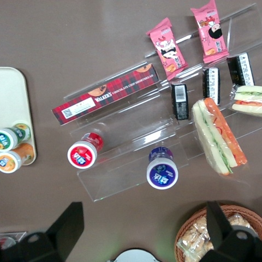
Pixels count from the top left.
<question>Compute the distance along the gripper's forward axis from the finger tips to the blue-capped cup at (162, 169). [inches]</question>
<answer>8.0 in</answer>
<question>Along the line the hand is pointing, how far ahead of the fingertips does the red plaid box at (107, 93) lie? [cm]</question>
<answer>30.8 cm</answer>
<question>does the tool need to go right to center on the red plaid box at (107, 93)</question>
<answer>nope</answer>
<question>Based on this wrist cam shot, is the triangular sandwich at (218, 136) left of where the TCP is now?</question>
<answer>nope</answer>
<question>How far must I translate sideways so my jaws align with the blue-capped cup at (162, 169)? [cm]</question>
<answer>right: 1.3 cm</answer>
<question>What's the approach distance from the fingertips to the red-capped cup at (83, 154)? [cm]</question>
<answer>25.8 cm</answer>
